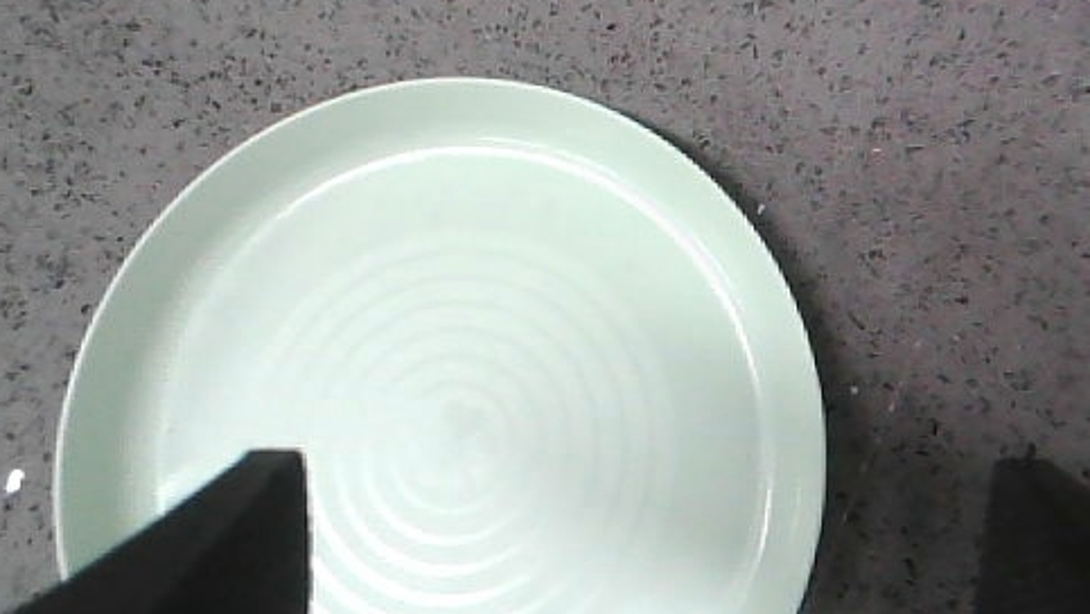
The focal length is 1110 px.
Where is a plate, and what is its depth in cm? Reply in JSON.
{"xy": [477, 362], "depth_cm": 29.0}
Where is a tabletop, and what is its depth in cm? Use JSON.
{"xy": [1064, 21], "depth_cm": 30.5}
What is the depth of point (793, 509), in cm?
26.8
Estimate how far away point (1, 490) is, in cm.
28.4
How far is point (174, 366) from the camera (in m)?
0.287
